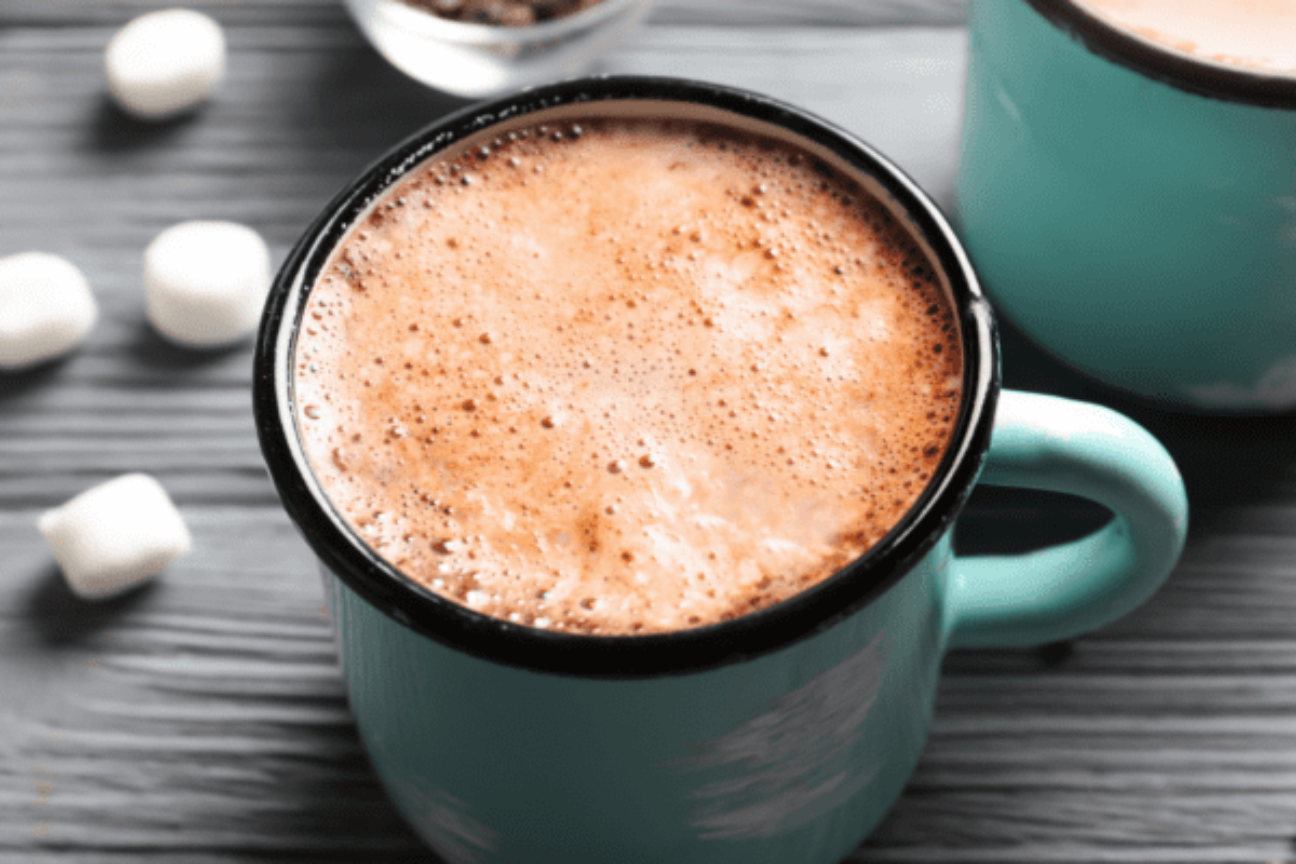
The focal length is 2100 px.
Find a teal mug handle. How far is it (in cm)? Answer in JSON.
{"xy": [1081, 562], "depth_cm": 26.5}
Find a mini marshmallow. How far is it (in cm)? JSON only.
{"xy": [115, 536], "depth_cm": 30.0}
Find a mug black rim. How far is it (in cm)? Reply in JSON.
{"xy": [616, 646], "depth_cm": 22.1}
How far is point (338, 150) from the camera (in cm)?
35.6
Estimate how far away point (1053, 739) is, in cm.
29.3
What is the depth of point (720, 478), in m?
0.245
